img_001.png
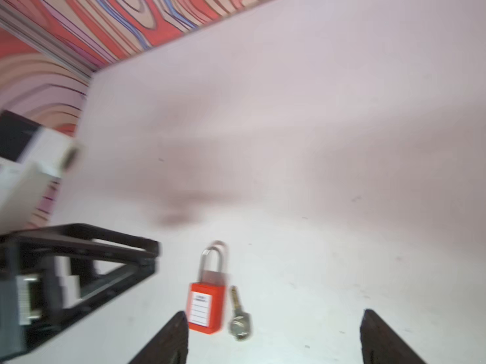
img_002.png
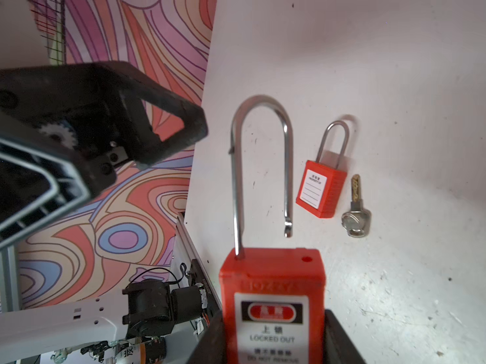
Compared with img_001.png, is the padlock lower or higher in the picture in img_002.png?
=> higher
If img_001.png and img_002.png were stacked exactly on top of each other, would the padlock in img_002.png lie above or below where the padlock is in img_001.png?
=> above
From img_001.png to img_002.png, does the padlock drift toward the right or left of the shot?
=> right
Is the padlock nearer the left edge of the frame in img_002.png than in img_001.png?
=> no
